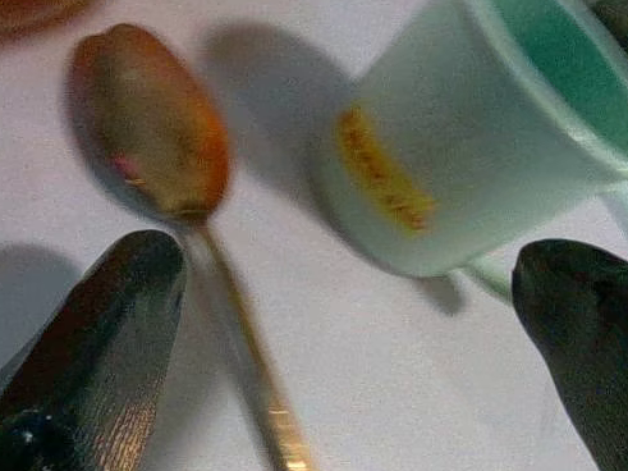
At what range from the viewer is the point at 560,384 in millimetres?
88

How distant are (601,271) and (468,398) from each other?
0.278ft

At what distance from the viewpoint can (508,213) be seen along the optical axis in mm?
134

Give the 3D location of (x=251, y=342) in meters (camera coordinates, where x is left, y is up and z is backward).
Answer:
(0.015, -0.026, -0.125)

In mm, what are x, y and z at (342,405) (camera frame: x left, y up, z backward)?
(-7, -42, -129)

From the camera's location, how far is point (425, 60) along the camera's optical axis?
5.07 inches

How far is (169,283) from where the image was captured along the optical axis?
88 mm

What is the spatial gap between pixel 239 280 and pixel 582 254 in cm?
7.9

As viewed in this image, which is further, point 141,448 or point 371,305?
point 371,305

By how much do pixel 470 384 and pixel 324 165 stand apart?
8.0cm

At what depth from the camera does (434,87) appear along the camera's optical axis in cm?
12.7

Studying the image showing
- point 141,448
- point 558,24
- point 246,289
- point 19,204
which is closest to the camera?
point 141,448

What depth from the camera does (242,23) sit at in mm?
181

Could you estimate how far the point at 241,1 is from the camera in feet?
0.613

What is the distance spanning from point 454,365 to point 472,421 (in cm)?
1.6

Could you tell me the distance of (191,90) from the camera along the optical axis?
0.477ft

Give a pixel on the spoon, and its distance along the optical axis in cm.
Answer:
(175,199), 12.8 cm

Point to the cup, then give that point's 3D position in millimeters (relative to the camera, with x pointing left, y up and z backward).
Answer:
(477, 127), at (-38, 25, -121)
